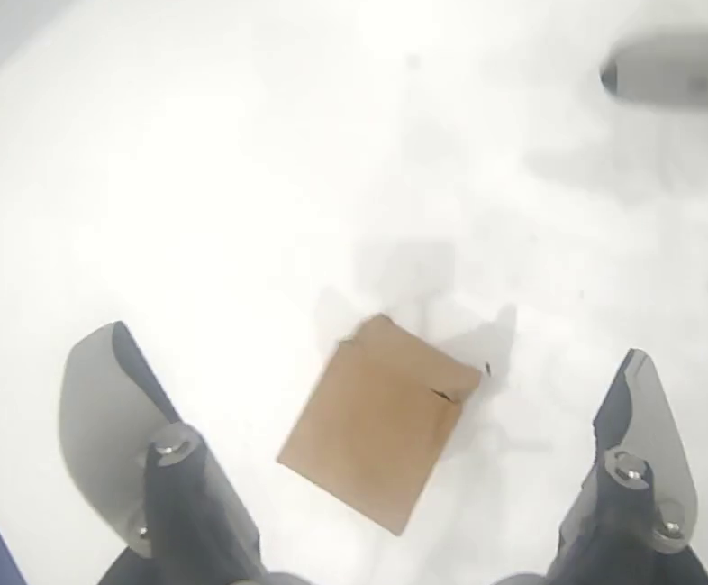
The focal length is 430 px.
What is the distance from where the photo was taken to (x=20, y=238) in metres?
0.391

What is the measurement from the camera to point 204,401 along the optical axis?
1.131 feet

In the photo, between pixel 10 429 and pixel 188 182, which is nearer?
pixel 188 182

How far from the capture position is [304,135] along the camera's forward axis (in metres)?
0.315

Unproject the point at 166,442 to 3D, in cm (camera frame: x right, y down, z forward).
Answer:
(-3.7, 3.0, 8.8)

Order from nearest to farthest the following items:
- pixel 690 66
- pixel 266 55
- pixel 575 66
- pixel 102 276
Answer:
1. pixel 690 66
2. pixel 575 66
3. pixel 266 55
4. pixel 102 276

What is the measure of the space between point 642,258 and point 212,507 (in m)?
0.278

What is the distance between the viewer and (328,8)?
12.14 inches

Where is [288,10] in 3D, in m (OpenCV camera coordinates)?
(-0.045, -0.194, 0.316)

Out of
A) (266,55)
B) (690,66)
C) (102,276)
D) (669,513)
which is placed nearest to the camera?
(669,513)

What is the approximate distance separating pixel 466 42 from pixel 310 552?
38.0cm

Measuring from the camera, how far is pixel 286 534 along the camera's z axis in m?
0.328

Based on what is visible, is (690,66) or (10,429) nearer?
(690,66)

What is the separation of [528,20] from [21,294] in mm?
447

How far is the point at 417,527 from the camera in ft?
0.974

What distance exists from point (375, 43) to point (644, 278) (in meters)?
0.234

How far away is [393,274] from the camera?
29.9 centimetres

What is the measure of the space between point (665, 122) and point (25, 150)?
48.0cm

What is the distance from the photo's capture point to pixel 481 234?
281mm

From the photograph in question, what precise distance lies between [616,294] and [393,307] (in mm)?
146

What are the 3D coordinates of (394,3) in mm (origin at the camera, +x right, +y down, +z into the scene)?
(26, -190, 295)

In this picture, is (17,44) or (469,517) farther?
(17,44)

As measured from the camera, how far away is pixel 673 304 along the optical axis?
24.7 cm
